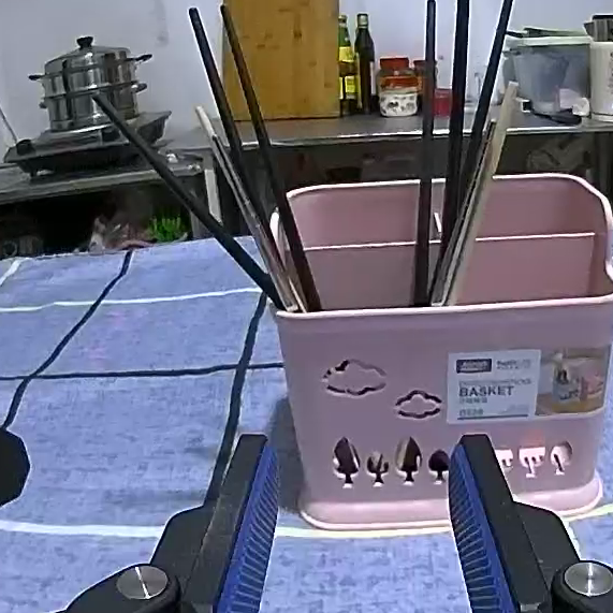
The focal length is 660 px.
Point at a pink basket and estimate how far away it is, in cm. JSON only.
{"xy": [390, 382], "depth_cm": 26.7}
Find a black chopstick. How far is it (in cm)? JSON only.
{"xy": [294, 242], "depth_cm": 28.4}
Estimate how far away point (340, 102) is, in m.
1.660
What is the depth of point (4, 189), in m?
1.339
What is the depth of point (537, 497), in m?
0.286
